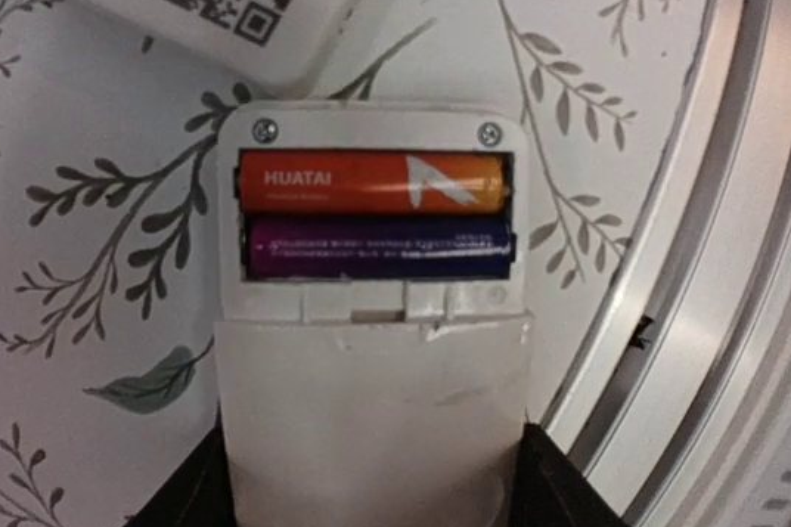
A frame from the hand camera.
> can u tell if the orange battery at column 281, row 180 is left or right of gripper
Left
> can u tell if the purple-blue battery at column 287, row 247 is left or right of gripper
Left
> How far ahead of the fingertips is the purple-blue battery at column 287, row 247, measured along the gripper's pointing direction? Measure in centimeters.
0.8 cm
> Report the distance the orange battery at column 281, row 180 lies ahead of the fingertips along the gripper's heading. Measure in centimeters.
1.3 cm
> Using the camera on my hand, how far up or down is the orange battery at column 281, row 180 from where I point? Measure in centimeters.
Up: 5.4 cm
